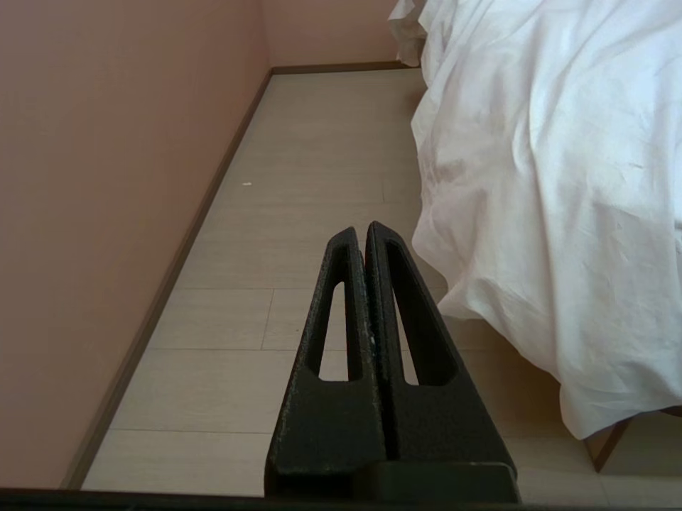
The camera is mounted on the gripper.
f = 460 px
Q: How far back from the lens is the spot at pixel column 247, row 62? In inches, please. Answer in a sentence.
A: In this image, the depth of the spot at pixel column 247, row 62 is roughly 81.4 inches.
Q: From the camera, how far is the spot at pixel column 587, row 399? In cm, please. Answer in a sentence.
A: The camera sees the spot at pixel column 587, row 399 at a depth of 42.5 centimeters.
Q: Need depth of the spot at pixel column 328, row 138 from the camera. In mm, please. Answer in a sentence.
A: From the viewpoint of this photo, the spot at pixel column 328, row 138 is 1909 millimeters away.
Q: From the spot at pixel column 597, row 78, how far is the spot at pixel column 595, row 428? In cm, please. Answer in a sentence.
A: As the crow flies, the spot at pixel column 597, row 78 to the spot at pixel column 595, row 428 is 33.3 centimeters.
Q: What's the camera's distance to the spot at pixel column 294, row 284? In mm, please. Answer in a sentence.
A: From the lens, the spot at pixel column 294, row 284 is about 1187 millimeters away.
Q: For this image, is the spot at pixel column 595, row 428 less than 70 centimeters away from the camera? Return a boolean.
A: True
